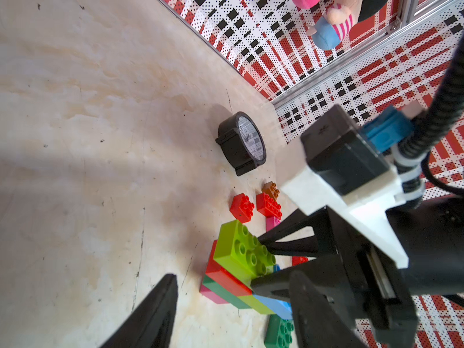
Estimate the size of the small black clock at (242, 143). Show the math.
Actual span ≈ 9.8 cm
Edges: (227, 119), (256, 167)
Apparent span = √((256 - 227)² + (167 - 119)²) = 56 px
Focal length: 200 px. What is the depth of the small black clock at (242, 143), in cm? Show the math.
Distance from the camera = focal length · actual span / apparent span = 200 · 9.8 / 56 = 35.0 cm
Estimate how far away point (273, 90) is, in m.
0.774
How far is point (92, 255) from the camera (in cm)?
14.7
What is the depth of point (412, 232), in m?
0.130
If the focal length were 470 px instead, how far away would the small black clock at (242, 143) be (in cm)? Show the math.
Distance from the camera = focal length · actual span / apparent span = 470 · 9.8 / 56 = 82.2 cm
